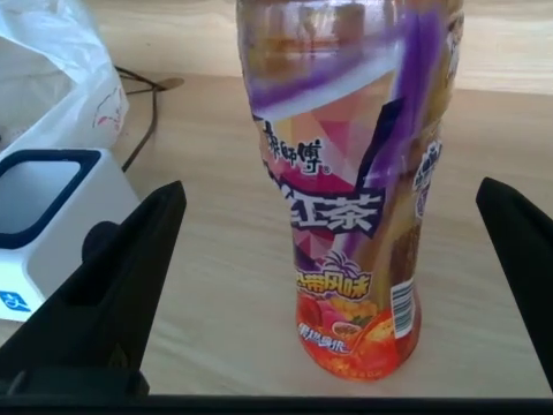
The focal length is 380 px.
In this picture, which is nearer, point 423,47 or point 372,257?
point 423,47

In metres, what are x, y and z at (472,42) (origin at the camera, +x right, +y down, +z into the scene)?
(0.201, -0.170, 0.377)

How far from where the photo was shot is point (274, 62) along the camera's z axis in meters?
0.096

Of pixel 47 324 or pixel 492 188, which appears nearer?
pixel 47 324

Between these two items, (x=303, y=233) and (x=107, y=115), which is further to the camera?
(x=107, y=115)

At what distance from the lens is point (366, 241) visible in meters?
0.128

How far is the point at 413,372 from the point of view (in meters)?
0.199

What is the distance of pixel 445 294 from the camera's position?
230 millimetres

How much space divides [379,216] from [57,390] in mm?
91

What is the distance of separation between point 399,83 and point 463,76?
377mm

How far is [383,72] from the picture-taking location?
8.7cm

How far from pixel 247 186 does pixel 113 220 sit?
11.3 centimetres

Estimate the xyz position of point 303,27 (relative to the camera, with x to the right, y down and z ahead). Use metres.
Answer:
(0.006, -0.042, 0.090)

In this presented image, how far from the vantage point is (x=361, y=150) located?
101mm

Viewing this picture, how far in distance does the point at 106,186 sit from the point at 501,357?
11.03 inches

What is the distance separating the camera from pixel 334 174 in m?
0.107

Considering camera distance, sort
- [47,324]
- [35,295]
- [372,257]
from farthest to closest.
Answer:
[35,295] → [372,257] → [47,324]

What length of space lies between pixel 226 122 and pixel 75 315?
1.312ft

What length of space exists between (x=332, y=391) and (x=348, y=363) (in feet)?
0.085

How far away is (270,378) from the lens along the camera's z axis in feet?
0.693

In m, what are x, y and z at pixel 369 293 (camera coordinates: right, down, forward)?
(0.037, 0.034, 0.149)

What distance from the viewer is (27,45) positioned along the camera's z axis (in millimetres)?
388

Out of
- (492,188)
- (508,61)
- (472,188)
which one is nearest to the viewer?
(492,188)
